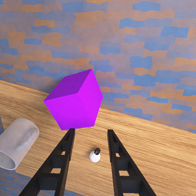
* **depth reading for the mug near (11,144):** 28.7 centimeters
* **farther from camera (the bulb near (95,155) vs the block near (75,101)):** the bulb
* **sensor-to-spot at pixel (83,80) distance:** 20.7 centimeters
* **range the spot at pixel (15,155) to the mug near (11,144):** 2.3 centimeters
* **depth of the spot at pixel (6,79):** 28.9 centimeters
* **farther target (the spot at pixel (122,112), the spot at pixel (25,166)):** the spot at pixel (25,166)
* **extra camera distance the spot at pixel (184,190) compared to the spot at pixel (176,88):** 13.5 centimeters
